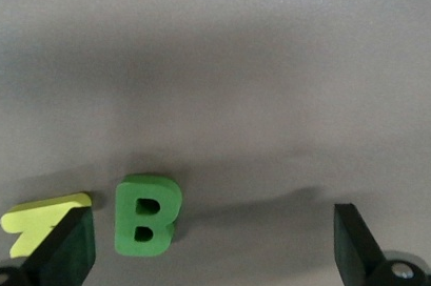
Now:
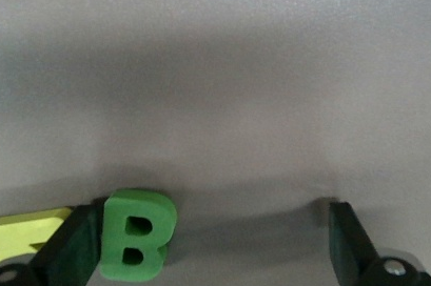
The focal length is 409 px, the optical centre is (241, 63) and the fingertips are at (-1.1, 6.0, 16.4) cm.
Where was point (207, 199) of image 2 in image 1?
[209, 180]
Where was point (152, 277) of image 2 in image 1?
[161, 251]
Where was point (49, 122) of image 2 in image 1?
[63, 116]
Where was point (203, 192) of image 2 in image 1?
[205, 174]
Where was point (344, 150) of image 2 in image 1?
[331, 133]
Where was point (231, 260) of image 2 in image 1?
[232, 235]
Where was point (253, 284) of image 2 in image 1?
[254, 256]
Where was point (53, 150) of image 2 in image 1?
[67, 142]
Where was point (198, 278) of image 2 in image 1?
[203, 251]
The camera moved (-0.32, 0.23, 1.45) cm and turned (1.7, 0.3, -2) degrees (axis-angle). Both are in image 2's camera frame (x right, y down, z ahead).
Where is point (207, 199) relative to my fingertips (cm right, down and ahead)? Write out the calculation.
Same point in image 1: (209, 180)
Lens distortion: small
With the camera's turn undone = (209, 180) rotated by (-1.7, -0.3, 2) degrees = (202, 192)
Parallax in y = 192 - 199 = -7 px, too small to triangulate
Estimated depth ≈ 14.9 cm
Right of the camera = (x - centre x) × depth / focal length = (207 - 241) × 14.9 / 409 = -1.2 cm
Down from the camera = (y - centre y) × depth / focal length = (199 - 63) × 14.9 / 409 = 5.0 cm
Offset = (right, down, depth) - fingertips = (-1.2, 5.0, 14.9) - (-1.1, 6.0, 16.4) = (-0.1, -1.0, -1.5) cm
Between the fingers? maybe
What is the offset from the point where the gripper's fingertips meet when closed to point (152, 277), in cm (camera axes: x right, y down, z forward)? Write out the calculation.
Same point in image 1: (161, 251)
Lens distortion: small
With the camera's turn undone = (161, 251) rotated by (-1.7, -0.3, 2) degrees = (151, 263)
Parallax in y = 263 - 277 = -14 px
Pixels from centre = 263 - 63 = 200 px
Depth = (focal length × move down - pixels from centre × move ahead) / parallax = (409 × 0.23 - 200 × 1.45) / (-14) = (94.07 - 290) / (-14) = -195.93 / (-14) = 14.0 cm
Right of the camera = (x - centre x) × depth / focal length = (152 - 241) × 14.0 / 409 = -3.0 cm
Down from the camera = (y - centre y) × depth / focal length = (277 - 63) × 14.0 / 409 = 7.3 cm
Offset = (right, down, depth) - fingertips = (-3.0, 7.3, 14.0) - (-1.1, 6.0, 16.4) = (-1.9, 1.3, -2.4) cm
Between the fingers? maybe
